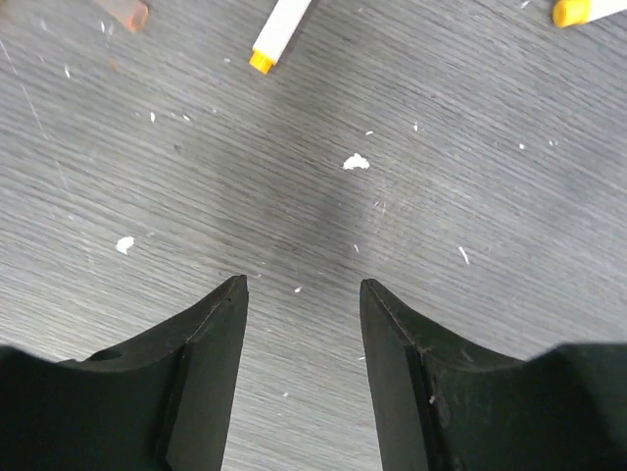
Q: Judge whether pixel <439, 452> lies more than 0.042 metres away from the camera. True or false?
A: true
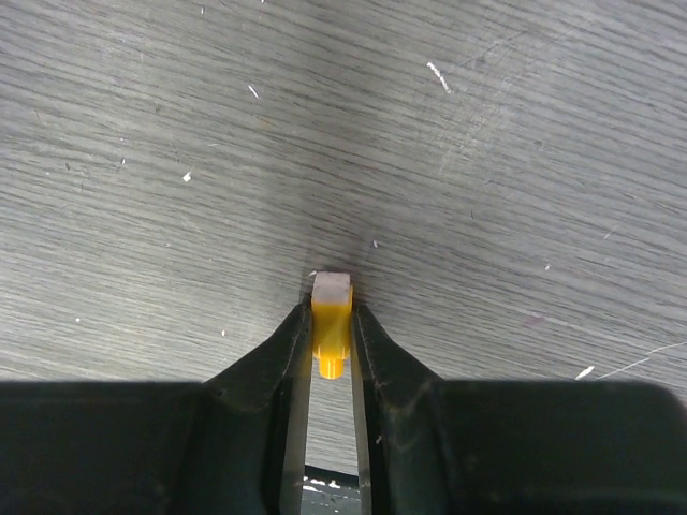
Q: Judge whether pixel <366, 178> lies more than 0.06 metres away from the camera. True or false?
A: true
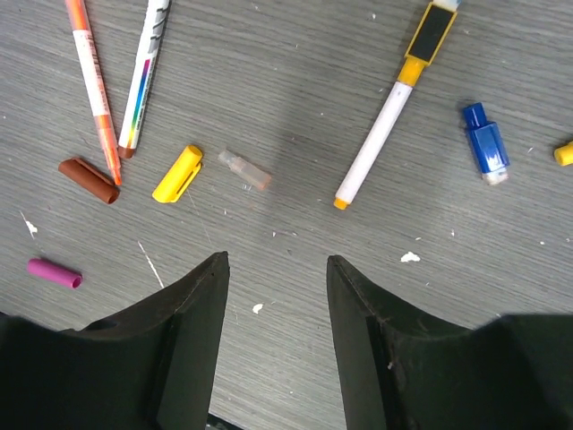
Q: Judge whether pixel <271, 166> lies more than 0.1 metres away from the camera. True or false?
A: true
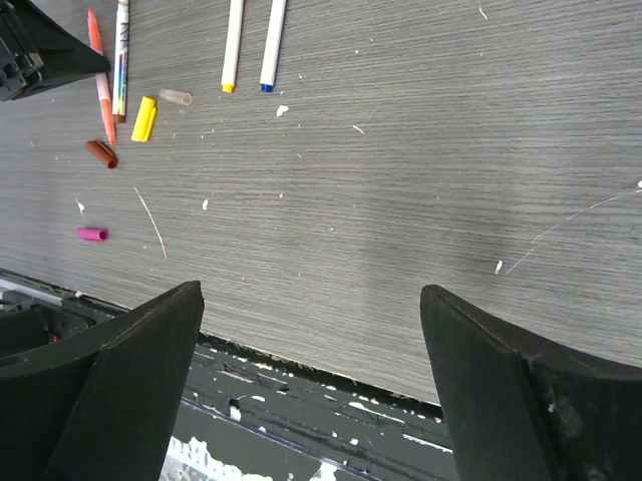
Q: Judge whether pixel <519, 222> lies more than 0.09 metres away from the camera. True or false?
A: true
